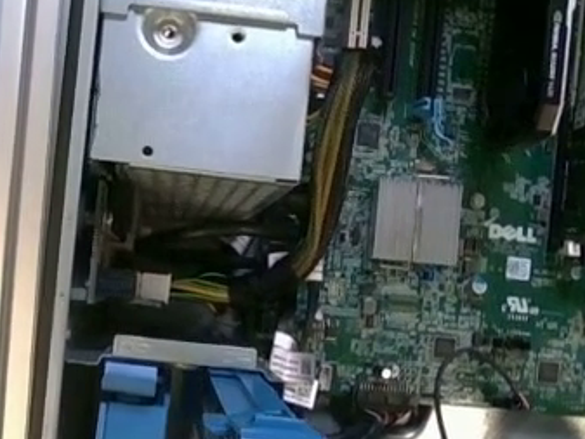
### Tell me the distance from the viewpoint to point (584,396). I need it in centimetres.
Its depth is about 37.8 cm.

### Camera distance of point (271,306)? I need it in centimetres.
I'd estimate 29.8 cm.

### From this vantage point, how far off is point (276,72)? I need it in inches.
Roughly 8.2 in from the viewpoint.

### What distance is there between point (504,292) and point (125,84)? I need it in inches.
Just about 9.8 in.

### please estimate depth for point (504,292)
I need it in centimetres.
Point (504,292) sits about 37.5 cm away.

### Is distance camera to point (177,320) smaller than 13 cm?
No

